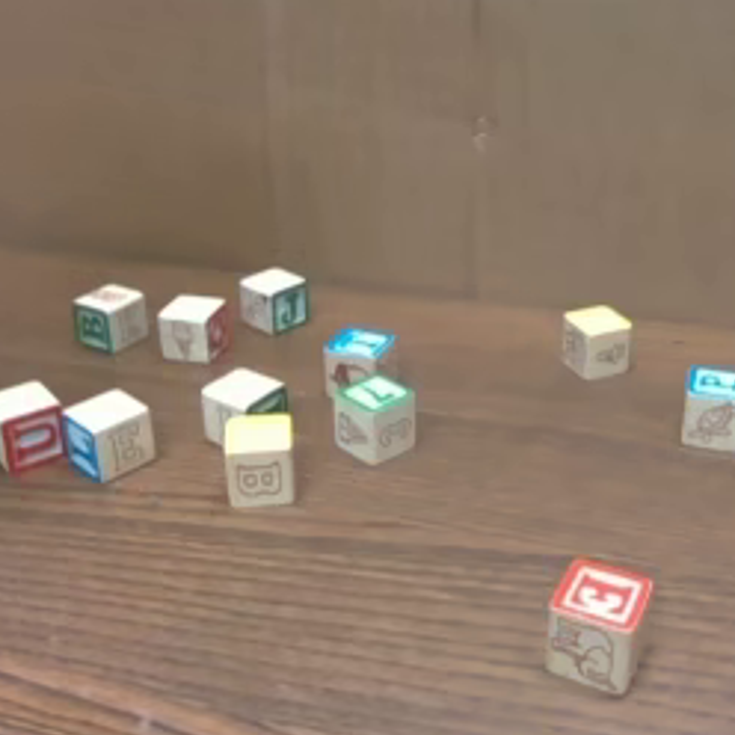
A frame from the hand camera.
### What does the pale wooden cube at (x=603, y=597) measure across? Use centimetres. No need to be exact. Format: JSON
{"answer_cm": 3}

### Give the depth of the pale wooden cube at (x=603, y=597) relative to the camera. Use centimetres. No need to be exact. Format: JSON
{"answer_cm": 34}

